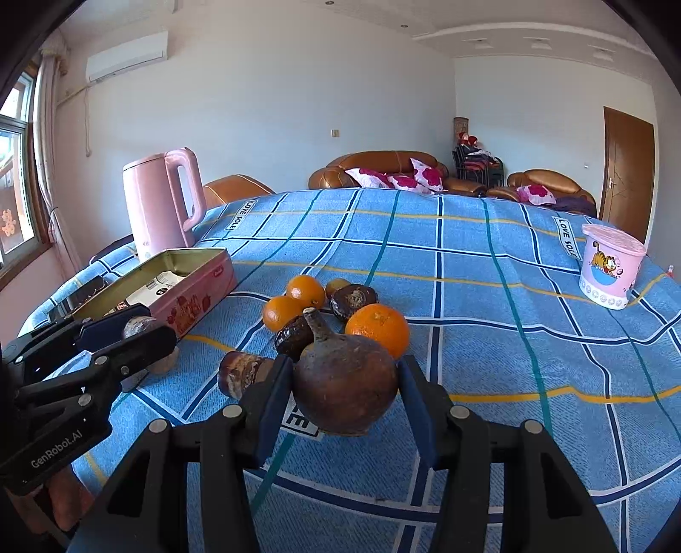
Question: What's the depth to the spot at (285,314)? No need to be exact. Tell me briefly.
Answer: Depth: 21 cm.

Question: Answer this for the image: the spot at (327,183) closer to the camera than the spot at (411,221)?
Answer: no

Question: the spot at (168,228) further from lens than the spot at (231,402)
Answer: yes

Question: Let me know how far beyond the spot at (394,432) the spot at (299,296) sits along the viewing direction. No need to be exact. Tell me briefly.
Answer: The spot at (299,296) sits 10 cm further back.

